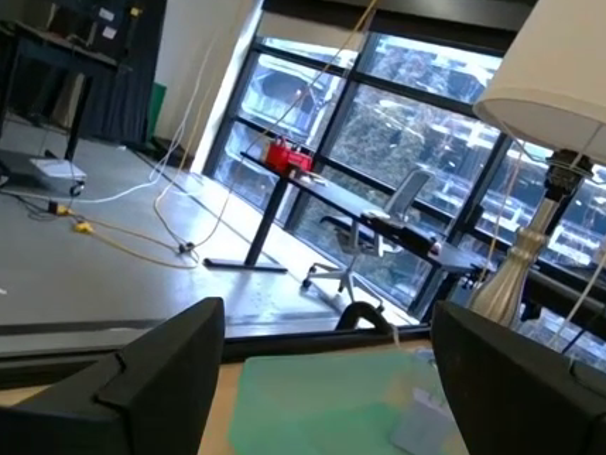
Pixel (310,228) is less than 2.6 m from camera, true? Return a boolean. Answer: false
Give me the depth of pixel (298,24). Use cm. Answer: 471.4 cm
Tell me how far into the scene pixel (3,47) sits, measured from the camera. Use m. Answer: 2.831 m
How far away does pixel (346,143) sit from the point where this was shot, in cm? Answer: 429.1 cm
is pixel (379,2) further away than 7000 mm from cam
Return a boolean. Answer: false
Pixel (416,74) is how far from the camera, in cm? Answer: 397.2 cm
